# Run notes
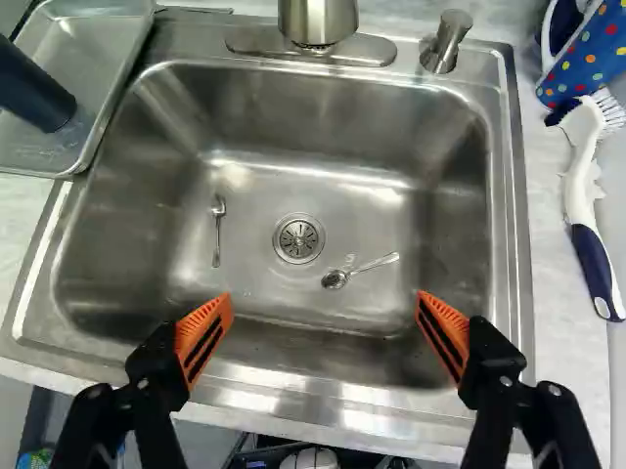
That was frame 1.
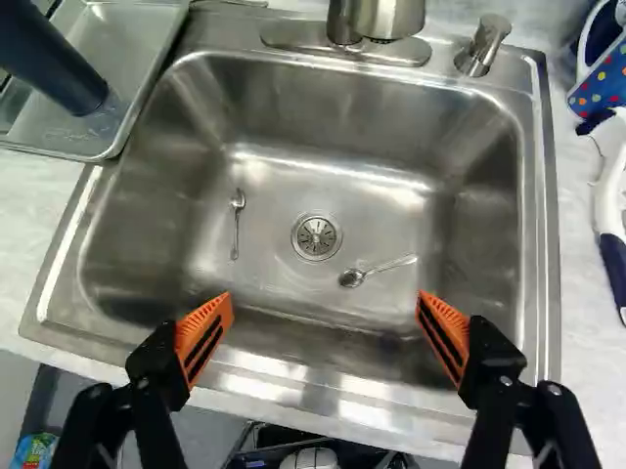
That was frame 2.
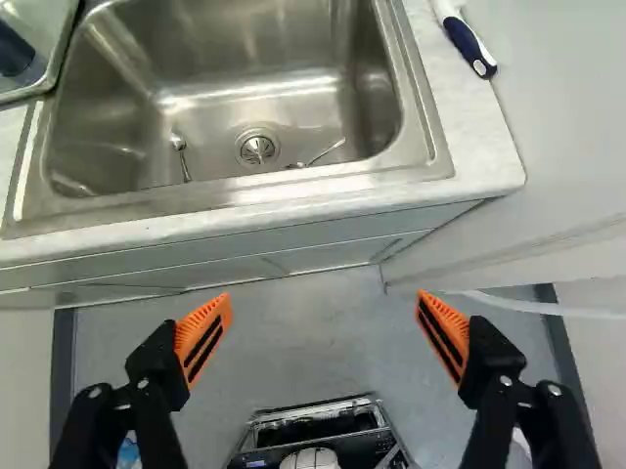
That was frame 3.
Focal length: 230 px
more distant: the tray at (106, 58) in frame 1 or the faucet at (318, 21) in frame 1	The tray.
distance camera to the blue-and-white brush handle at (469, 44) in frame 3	333 mm.
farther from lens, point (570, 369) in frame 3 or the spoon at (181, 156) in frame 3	Point (570, 369) in frame 3.
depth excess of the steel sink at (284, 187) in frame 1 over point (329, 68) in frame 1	181 mm.
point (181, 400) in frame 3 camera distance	119 mm.
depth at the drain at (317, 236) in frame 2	505 mm.
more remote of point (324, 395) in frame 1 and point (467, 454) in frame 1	Point (324, 395) in frame 1.
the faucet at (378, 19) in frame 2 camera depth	139 mm.
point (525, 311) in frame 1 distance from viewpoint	268 mm.
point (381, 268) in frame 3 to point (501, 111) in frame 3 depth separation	786 mm.
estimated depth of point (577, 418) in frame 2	86 mm.
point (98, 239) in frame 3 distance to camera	305 mm.
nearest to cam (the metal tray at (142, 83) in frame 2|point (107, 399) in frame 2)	Point (107, 399) in frame 2.
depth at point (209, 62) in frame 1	357 mm.
